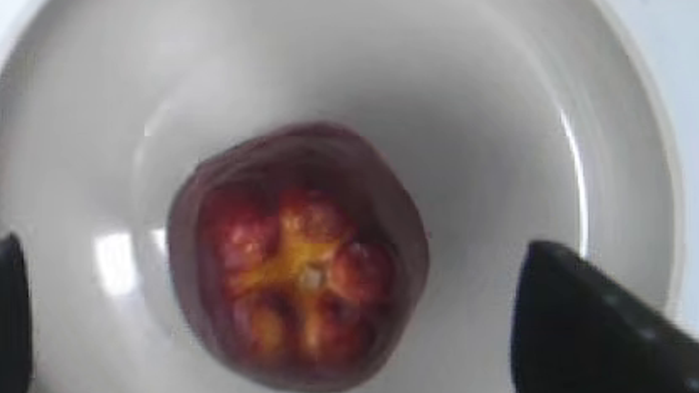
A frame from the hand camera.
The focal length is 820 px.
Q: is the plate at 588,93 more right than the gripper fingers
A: Yes
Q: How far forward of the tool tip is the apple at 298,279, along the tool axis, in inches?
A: Depth-wise, along the approach, the apple at 298,279 lies in front of the fingers by 2.2 inches.
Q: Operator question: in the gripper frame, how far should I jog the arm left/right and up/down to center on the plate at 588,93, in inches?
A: In the end effector's frame, pointing the fingers straight at the plate at 588,93 calls for a shift of 4.1 inches to the right and 0.9 inches down.
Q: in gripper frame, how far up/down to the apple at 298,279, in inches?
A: The up/down move of the end effector in its own frame that lines it up with the apple at 298,279 is 1.3 inches down.
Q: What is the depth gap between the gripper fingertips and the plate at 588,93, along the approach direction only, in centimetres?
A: The approach-axis offset between the TCP and the plate at 588,93 is 14.8 centimetres.
